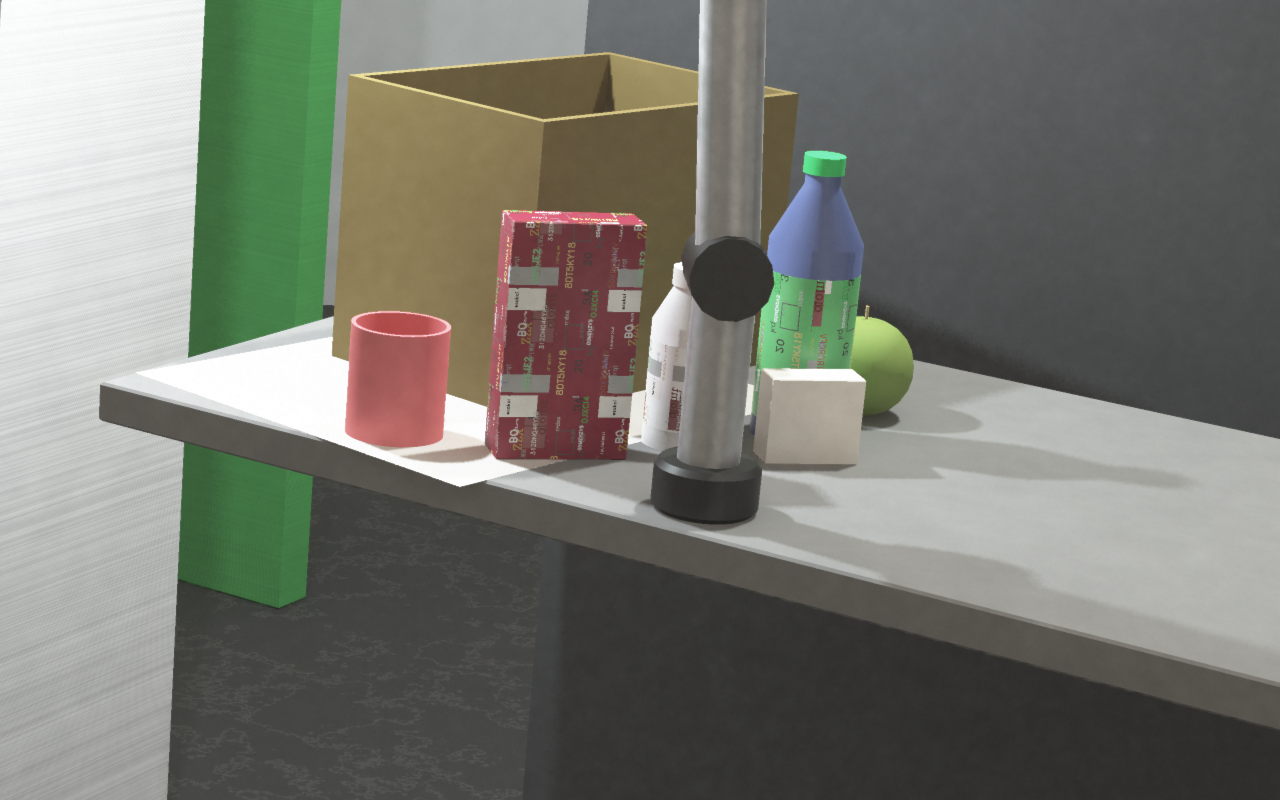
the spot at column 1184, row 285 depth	2.41 m.
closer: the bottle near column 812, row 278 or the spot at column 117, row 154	The bottle near column 812, row 278.
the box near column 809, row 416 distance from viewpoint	2.05 m.
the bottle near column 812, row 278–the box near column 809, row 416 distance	0.10 m.
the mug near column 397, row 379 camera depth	2.00 m.
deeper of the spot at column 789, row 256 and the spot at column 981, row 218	The spot at column 981, row 218.
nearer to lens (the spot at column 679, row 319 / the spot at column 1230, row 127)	The spot at column 679, row 319.
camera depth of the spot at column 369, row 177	2.17 m.
